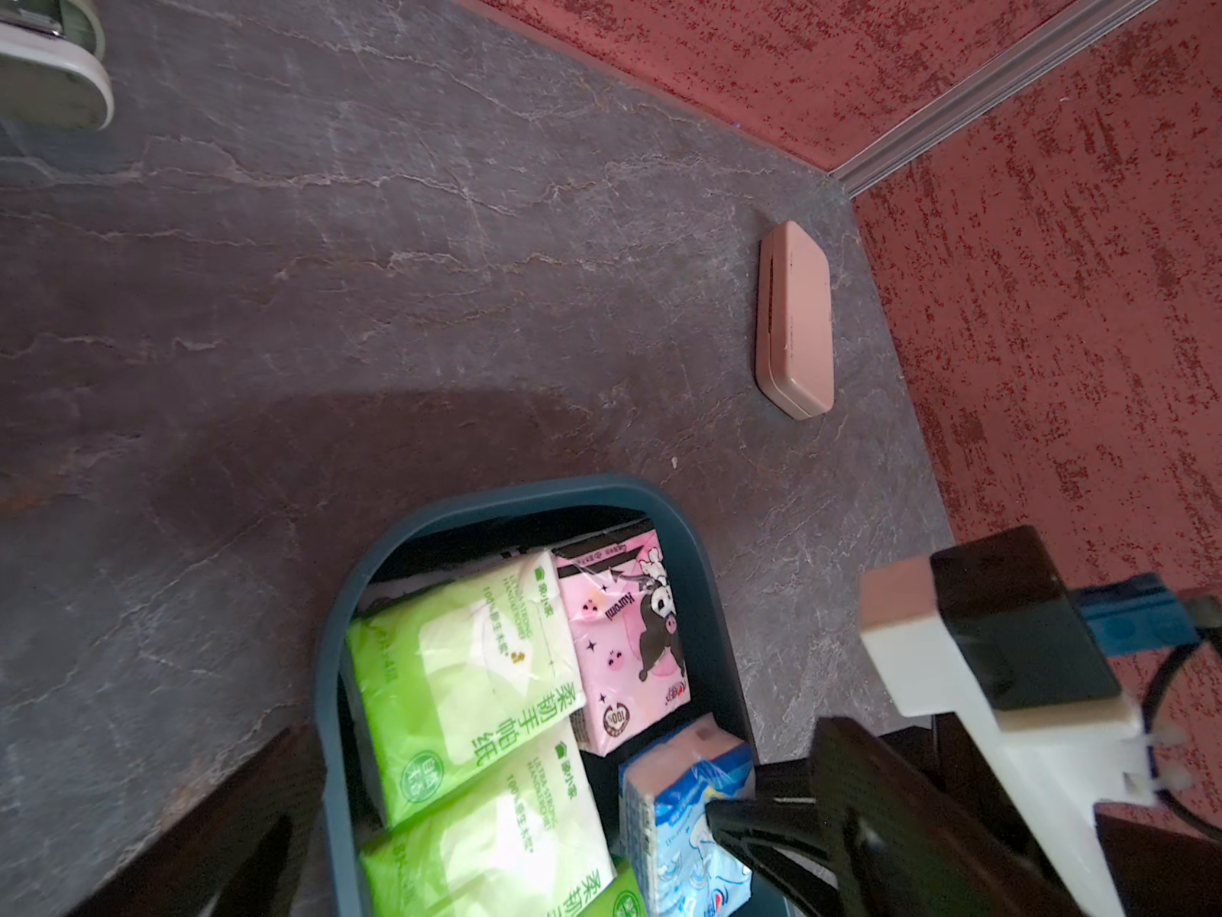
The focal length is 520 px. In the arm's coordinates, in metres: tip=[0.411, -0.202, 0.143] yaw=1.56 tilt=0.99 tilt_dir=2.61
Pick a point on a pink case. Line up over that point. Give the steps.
Pink case: at (796, 307)
Where the gripper would land: (424, 713)
Gap right in the image: about 0.302 m
Gap up in the image: about 0.262 m
Image right, in the arm's axes = (cos(yaw), sin(yaw)) = (cos(1.56), sin(1.56)) = (0.011, 1.000)
Image up, in the arm's axes = (-sin(yaw), cos(yaw)) = (-1.000, 0.011)
Move = gap right * image right + gap up * image up = 0.302 * (0.011, 1.000) + 0.262 * (-1.000, 0.011) = (-0.259, 0.305) m
Goal = tip + move = (0.411, -0.202) + (-0.259, 0.305) = (0.152, 0.103) m
Distance to move = sqrt((-0.259)^2 + 0.305^2) = 0.400 m
Lined up before moving (within 0.02 m)? 0.400 >= 0.02, so no
